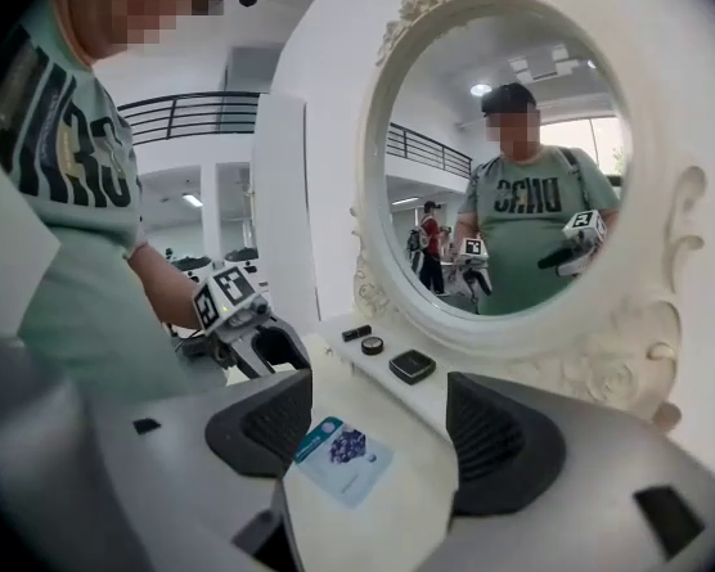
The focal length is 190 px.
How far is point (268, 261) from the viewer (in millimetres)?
944

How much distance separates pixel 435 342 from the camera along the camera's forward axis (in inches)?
13.50

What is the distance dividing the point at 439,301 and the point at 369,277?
7.78 inches

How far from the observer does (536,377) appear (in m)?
0.188

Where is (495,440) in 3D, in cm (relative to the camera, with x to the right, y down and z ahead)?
(4.6, 5.4, 4.7)

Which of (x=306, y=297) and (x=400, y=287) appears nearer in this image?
(x=400, y=287)

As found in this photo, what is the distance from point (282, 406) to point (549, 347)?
28.0 cm

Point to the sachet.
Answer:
[343, 458]

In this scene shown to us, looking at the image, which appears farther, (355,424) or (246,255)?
(246,255)

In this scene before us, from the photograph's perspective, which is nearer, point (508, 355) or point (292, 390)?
point (292, 390)

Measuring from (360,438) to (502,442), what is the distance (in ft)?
1.108

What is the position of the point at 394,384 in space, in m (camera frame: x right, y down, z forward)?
(0.062, 0.174, 0.314)

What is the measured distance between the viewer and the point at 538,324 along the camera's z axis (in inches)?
7.04

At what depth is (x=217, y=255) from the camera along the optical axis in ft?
8.256

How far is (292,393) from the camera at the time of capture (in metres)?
0.073

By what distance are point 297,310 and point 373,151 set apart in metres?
0.874

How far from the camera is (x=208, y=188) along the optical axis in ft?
7.630

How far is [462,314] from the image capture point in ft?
1.026
